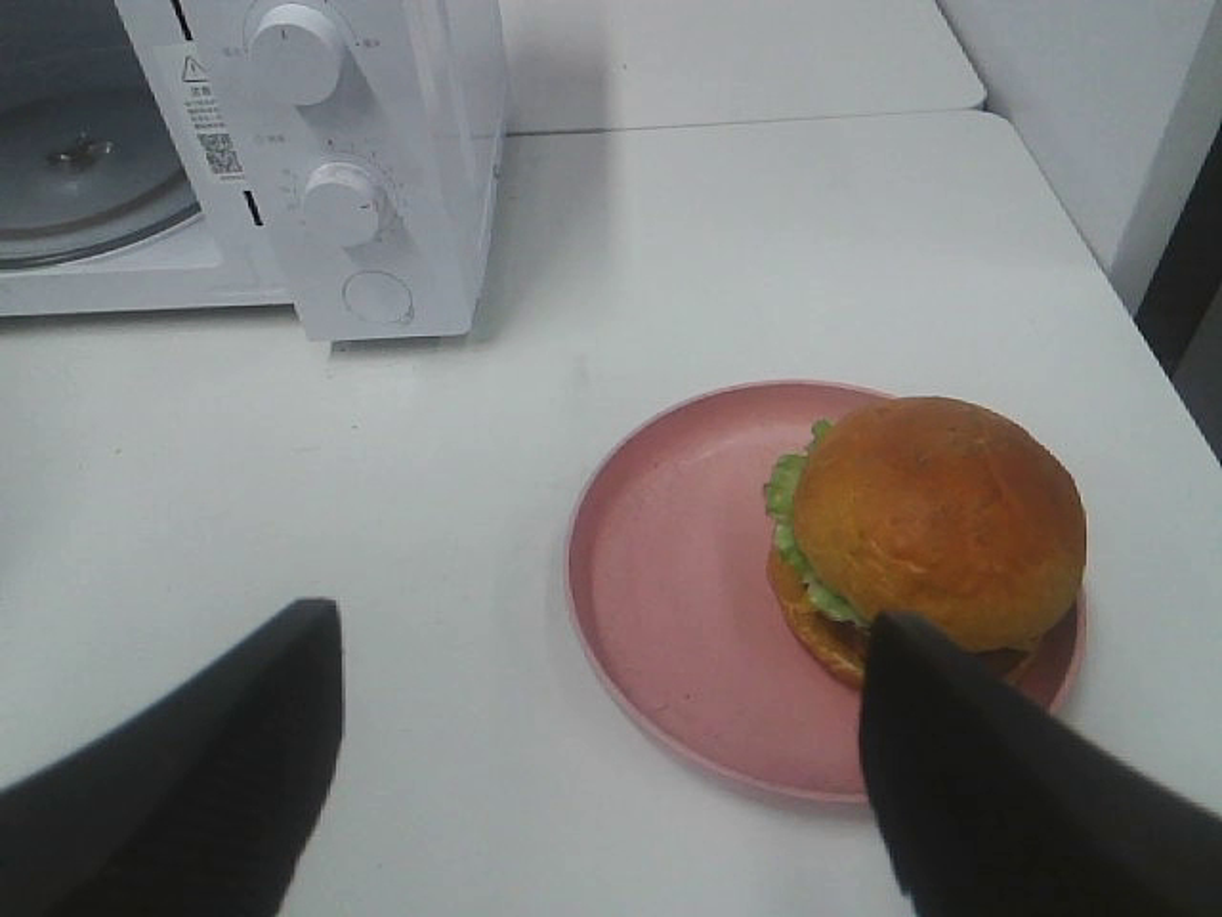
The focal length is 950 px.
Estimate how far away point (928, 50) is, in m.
0.709
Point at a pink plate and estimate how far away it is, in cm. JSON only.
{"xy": [669, 595], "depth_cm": 41.2}
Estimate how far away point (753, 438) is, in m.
0.462
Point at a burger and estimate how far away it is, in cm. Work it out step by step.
Location: (936, 526)
Edge pixels: (774, 550), (1084, 527)
Span in the image = sqrt((1084 - 774)**2 + (550 - 527)**2) = 311 px
Actual span ~ 10.7 cm
Depth = focal length * actual span / span in the image = 950 * 10.7 / 311 = 32.7 cm
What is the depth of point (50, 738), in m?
0.389
